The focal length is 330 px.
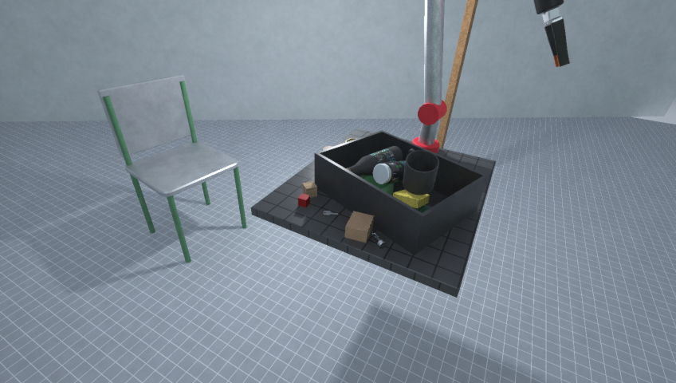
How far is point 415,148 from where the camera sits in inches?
41.65

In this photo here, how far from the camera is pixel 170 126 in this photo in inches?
71.76

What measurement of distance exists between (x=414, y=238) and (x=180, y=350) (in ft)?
3.79

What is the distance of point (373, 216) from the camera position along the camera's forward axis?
2.849 feet

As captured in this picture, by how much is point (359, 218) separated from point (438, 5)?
74.1cm

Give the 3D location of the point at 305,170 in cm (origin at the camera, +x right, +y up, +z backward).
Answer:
(-11.2, 7.3, -113.9)

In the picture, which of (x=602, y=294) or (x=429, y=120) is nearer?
(x=429, y=120)

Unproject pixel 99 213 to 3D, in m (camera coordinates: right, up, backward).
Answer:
(-1.531, -0.141, -2.100)

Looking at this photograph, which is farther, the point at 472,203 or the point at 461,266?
the point at 472,203

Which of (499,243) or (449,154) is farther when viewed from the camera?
(499,243)

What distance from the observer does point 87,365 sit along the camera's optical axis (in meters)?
1.30

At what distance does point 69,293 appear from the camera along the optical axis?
1580 millimetres

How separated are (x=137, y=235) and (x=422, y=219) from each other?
6.023 ft

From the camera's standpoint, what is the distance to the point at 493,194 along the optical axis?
8.147ft

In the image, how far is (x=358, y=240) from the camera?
841 mm

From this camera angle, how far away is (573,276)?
1.80 metres

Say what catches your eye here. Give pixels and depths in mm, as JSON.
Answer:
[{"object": "box", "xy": [359, 227], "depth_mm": 830}, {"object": "mug", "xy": [418, 179], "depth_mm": 853}, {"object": "sponge", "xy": [412, 199], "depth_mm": 848}, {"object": "cube", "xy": [309, 189], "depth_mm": 982}]

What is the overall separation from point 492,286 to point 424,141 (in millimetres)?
954
